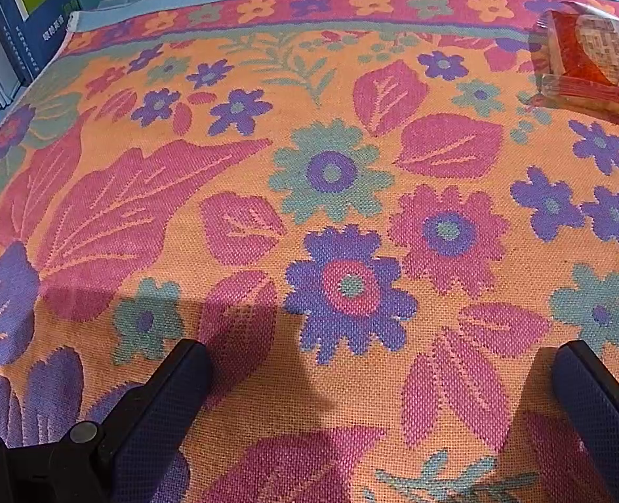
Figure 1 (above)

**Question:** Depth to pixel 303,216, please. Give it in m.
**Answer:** 0.139 m

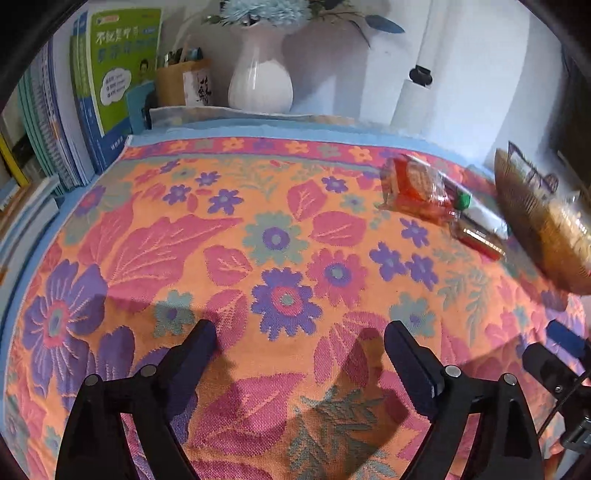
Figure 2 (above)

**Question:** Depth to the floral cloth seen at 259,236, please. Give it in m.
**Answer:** 0.156 m

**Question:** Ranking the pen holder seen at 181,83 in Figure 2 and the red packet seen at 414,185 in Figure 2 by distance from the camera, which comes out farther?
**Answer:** The pen holder

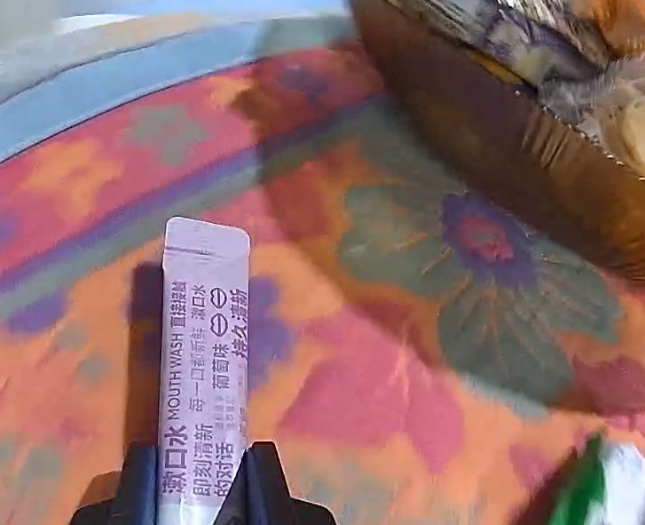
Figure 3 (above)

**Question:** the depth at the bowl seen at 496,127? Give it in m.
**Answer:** 0.148 m

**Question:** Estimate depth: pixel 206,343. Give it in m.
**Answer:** 0.121 m

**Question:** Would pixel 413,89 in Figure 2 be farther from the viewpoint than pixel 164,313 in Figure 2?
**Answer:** Yes

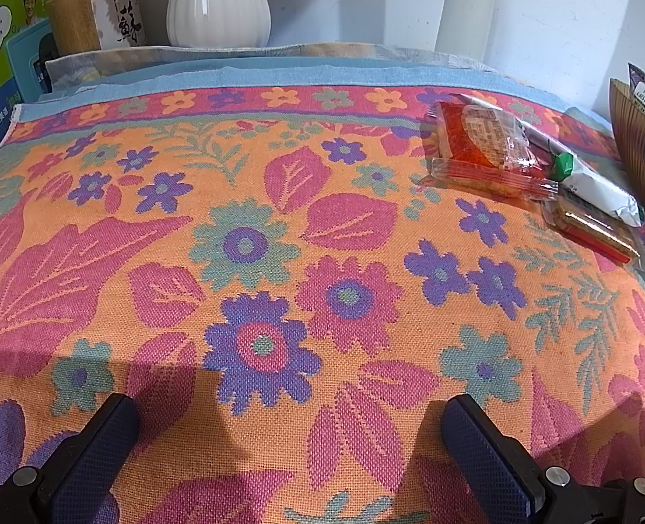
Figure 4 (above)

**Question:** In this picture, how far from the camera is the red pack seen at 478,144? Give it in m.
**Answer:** 0.174 m

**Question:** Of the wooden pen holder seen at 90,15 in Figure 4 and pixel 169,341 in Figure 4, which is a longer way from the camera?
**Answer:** The wooden pen holder seen at 90,15 in Figure 4

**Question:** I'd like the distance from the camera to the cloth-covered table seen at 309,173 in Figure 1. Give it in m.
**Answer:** 0.148 m

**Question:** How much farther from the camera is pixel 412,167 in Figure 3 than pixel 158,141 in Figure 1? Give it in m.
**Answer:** 0.049 m

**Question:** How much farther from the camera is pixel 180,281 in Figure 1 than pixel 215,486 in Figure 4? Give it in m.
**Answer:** 0.045 m

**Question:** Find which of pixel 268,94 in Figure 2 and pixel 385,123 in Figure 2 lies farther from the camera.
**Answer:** Pixel 385,123 in Figure 2

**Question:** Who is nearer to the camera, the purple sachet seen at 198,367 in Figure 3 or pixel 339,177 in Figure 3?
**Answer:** The purple sachet seen at 198,367 in Figure 3

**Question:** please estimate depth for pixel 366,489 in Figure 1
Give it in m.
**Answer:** 0.091 m

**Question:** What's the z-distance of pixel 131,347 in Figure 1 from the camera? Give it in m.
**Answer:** 0.121 m

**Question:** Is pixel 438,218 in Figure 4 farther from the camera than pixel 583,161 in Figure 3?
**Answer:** Yes

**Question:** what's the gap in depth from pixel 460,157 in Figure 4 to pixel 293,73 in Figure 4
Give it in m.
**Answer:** 0.081 m

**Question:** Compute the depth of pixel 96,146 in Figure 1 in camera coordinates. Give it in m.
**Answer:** 0.177 m

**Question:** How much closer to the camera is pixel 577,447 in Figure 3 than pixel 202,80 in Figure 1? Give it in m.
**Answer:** 0.038 m

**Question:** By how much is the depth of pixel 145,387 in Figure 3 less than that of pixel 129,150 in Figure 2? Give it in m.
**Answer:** 0.089 m

